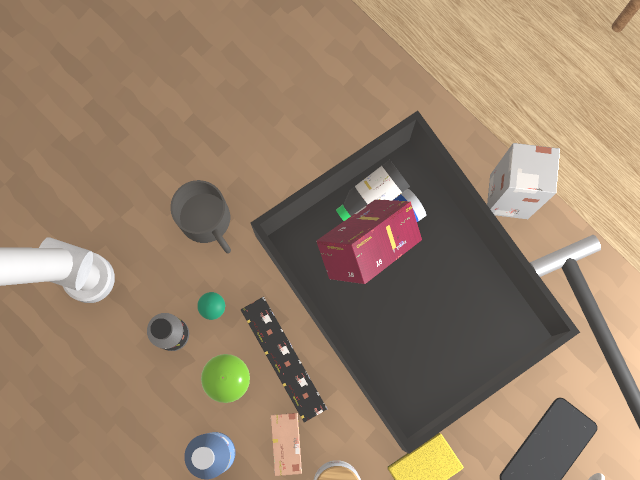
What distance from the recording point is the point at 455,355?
4.963ft

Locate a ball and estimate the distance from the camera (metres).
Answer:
(211, 305), 1.487 metres

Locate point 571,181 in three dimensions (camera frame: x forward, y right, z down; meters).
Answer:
(2.305, 0.591, -0.137)

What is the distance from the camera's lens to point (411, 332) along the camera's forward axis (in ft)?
4.984

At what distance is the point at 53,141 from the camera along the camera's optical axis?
1575 millimetres

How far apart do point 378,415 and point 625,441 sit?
1.239ft

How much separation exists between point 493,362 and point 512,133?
3.099 feet

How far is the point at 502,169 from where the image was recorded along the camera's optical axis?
1441 mm

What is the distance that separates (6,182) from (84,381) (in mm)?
343

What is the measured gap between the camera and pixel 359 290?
60.24 inches

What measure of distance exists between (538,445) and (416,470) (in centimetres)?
19.2

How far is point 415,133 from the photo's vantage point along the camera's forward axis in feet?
4.953

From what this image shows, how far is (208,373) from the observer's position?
4.764 ft

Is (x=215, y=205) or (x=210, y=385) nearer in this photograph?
(x=210, y=385)

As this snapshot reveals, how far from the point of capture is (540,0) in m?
2.380

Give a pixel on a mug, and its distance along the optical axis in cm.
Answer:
[201, 212], 155.1 cm

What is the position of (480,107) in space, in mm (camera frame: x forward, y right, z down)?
(2335, 382, -316)

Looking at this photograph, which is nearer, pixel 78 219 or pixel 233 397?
pixel 233 397
